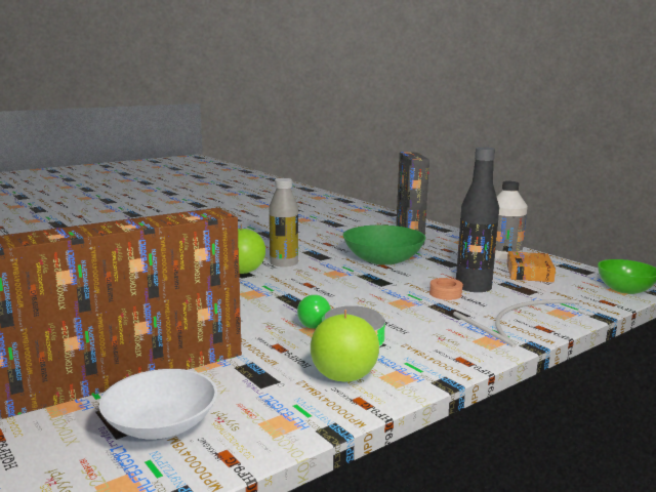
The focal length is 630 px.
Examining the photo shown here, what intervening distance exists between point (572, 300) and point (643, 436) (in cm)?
142.2

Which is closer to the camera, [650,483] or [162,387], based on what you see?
[162,387]

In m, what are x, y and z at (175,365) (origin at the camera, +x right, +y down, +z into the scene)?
(-0.183, 0.143, 0.762)

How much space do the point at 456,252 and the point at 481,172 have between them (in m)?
0.280

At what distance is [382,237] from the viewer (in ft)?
4.106

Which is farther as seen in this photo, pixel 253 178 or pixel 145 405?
pixel 253 178

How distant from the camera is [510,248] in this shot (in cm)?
120.0

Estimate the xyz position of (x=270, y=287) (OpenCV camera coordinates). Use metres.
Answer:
(-0.096, 0.069, 1.047)

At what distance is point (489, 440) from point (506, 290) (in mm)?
1205

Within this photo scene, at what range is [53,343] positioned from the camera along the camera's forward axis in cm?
67.4

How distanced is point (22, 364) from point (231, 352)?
0.792ft

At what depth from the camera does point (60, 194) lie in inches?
66.82

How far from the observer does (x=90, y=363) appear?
702 mm

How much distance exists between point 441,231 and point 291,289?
0.481m

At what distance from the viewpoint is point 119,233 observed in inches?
26.93

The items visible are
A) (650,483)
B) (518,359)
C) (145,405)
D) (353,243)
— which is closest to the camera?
(145,405)

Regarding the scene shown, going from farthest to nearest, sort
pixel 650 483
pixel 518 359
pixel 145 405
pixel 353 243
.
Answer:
pixel 650 483
pixel 353 243
pixel 518 359
pixel 145 405

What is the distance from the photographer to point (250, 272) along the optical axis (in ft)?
3.669

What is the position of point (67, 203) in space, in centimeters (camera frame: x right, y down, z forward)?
(-65.7, -10.7, 159.7)

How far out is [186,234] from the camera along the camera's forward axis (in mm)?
726

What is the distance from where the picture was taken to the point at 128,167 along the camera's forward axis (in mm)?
2094

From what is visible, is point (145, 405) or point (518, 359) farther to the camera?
point (518, 359)

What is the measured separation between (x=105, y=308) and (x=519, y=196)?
79.8cm
